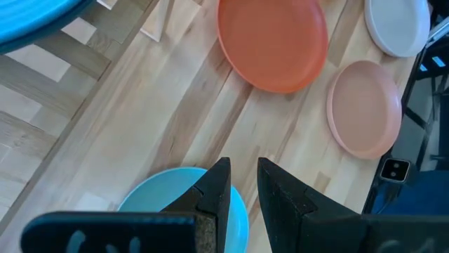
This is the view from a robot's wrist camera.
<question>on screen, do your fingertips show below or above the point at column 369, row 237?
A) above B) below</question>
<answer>A</answer>
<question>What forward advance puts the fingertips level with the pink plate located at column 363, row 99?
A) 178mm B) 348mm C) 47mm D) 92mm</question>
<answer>B</answer>
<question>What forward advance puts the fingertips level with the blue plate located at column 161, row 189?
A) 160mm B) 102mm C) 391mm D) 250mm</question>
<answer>A</answer>
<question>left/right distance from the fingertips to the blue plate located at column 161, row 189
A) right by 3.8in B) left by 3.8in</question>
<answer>B</answer>
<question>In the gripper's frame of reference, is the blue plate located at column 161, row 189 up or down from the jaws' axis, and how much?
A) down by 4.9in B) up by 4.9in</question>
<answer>A</answer>
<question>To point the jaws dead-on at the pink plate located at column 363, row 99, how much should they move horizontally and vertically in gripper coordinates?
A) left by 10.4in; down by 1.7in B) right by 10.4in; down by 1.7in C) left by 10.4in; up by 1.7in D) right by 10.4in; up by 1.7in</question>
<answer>B</answer>
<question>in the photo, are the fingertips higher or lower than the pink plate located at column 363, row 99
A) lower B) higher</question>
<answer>A</answer>
